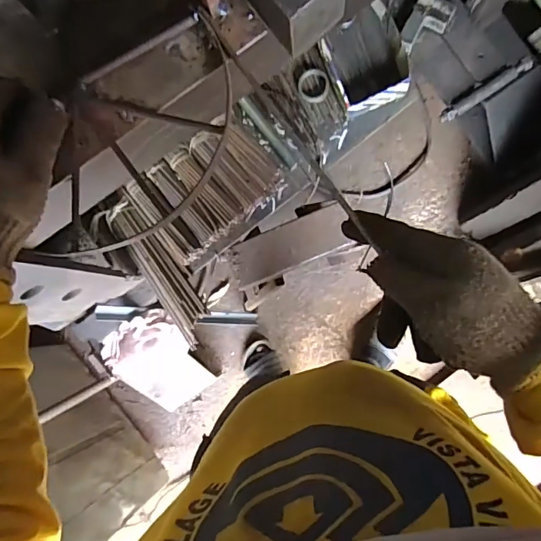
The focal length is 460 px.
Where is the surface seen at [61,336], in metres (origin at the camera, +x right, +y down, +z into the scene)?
(-0.559, 0.185, 1.294)

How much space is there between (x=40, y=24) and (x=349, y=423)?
1.50 m

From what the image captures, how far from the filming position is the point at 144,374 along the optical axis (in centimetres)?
115.4

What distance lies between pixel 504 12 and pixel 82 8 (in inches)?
43.77

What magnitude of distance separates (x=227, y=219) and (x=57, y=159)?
0.54 metres

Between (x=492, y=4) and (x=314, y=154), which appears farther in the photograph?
(x=314, y=154)

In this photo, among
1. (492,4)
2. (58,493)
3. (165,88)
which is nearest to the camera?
(165,88)

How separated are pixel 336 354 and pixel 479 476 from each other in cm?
107.6

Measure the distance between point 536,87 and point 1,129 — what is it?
112.2cm

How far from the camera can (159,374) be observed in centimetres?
117.7

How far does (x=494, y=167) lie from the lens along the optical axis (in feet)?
4.07

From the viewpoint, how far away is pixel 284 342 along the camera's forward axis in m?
1.31

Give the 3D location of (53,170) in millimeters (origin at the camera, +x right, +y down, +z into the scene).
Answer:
(-156, -71, 360)

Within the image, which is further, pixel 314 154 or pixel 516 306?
pixel 314 154

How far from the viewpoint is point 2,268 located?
327 mm

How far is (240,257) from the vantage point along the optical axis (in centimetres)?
103.0

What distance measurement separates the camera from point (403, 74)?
2.914 ft

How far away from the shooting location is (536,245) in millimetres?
991

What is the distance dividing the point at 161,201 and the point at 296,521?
2.541ft

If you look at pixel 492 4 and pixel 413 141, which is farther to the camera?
pixel 413 141

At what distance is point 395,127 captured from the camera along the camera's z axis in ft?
4.29

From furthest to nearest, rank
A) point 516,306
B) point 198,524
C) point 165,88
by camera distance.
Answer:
point 165,88, point 516,306, point 198,524

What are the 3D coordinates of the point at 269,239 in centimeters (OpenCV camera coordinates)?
(0.2, -6.4, 101.1)
